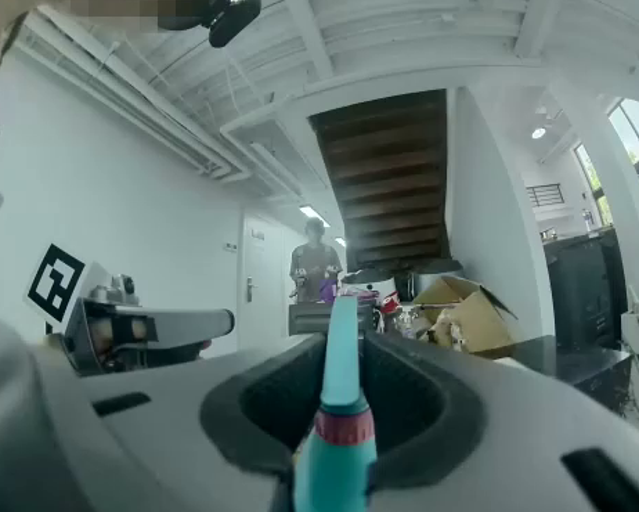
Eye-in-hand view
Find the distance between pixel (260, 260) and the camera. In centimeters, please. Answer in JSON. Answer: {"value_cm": 300.8}
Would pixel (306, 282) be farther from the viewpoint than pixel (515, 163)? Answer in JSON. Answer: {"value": true}
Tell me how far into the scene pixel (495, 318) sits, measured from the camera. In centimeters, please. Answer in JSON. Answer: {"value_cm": 72.1}
